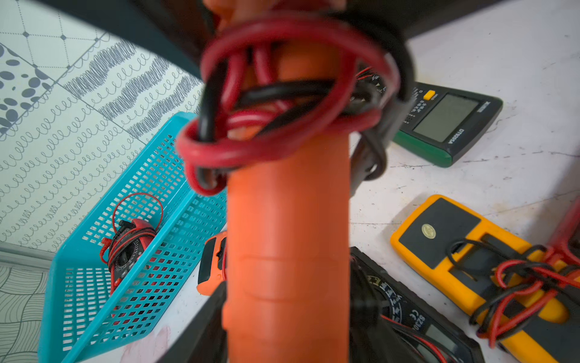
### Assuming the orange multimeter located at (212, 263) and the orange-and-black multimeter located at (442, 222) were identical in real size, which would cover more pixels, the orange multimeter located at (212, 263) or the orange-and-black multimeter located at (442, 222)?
the orange-and-black multimeter

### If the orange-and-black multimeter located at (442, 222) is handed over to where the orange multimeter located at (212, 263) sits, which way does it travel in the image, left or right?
left

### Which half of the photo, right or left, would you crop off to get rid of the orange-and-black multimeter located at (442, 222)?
right

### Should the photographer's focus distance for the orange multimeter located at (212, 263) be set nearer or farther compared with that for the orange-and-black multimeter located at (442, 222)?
farther

